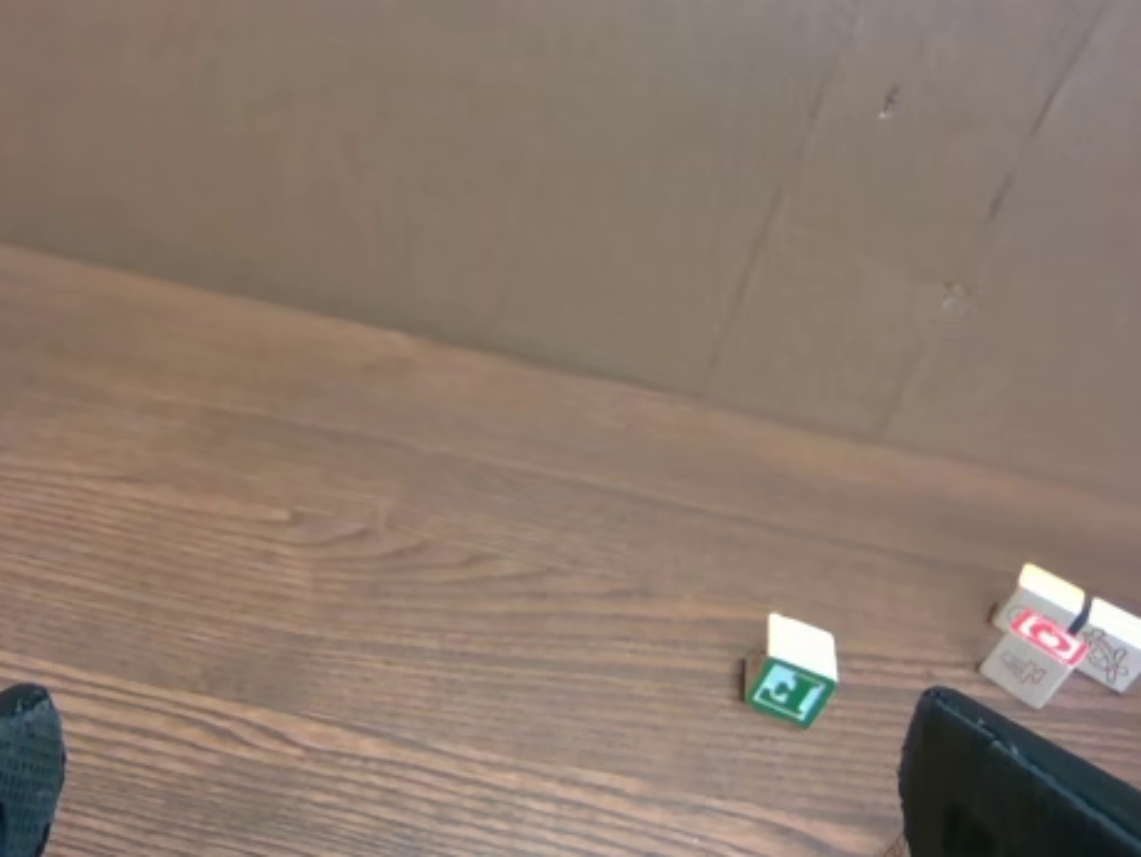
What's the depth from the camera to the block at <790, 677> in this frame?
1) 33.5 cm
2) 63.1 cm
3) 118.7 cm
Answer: 1
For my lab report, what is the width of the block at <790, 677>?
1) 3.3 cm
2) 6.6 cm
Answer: 1
